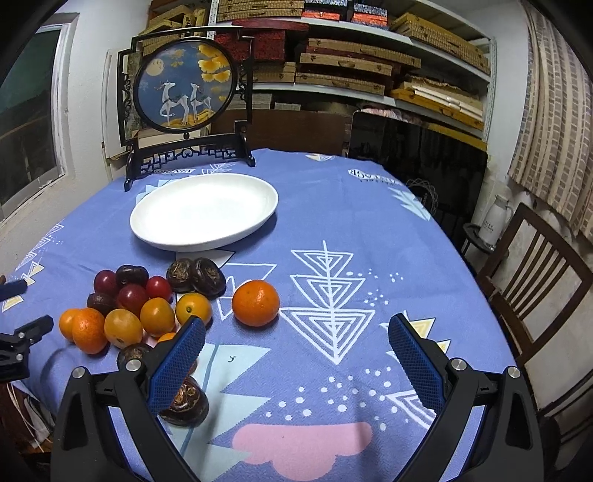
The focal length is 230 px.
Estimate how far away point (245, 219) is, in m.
0.360
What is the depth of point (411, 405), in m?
0.141
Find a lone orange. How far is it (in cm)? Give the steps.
Pixel: (255, 303)
Edges: (231, 304), (280, 304)
Span in the image = 280 − 231 = 49 px
Actual span ≈ 4.5 cm
Depth = focal length × actual span ÷ span in the image = 230 × 4.5 ÷ 49 = 21.1 cm
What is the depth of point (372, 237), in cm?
35.3
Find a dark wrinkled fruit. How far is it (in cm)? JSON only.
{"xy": [185, 402], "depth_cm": 11.8}
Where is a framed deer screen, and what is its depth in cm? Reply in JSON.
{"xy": [183, 86], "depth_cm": 45.0}
